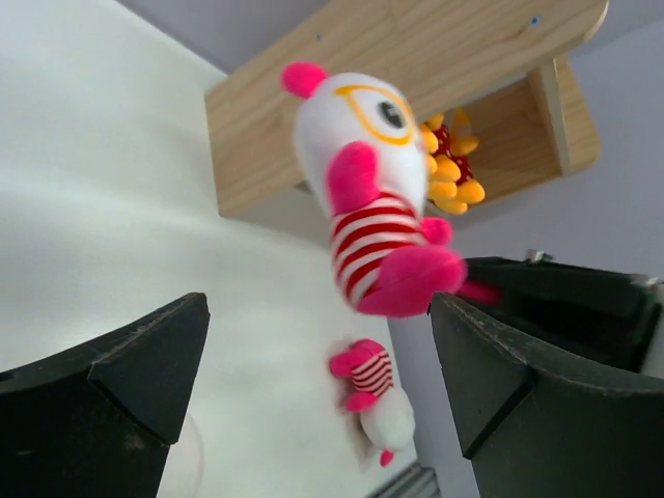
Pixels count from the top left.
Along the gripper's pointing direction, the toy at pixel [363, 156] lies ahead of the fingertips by 0.104 m.
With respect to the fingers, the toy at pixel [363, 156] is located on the right.
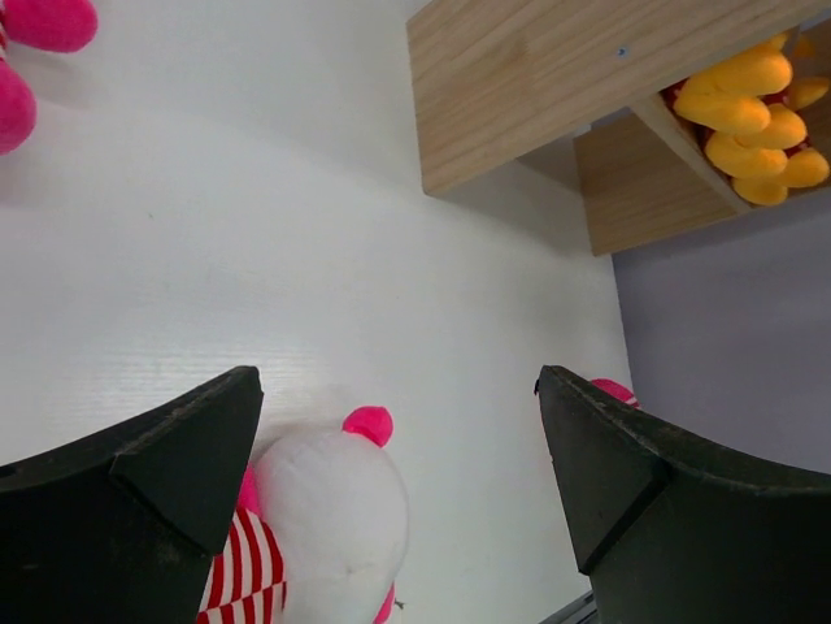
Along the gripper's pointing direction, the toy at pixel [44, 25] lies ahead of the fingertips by 0.180 m.
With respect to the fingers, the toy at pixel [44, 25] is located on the left.
